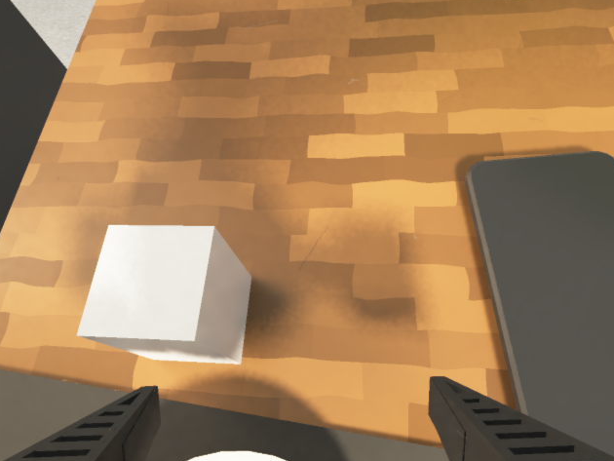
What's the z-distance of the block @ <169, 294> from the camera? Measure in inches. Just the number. 6.0
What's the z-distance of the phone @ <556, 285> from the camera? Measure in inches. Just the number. 7.4
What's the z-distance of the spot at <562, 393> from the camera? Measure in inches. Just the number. 6.6
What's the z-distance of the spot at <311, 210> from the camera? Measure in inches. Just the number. 9.0
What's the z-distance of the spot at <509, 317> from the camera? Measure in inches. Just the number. 7.2
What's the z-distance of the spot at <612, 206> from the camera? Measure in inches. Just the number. 7.9
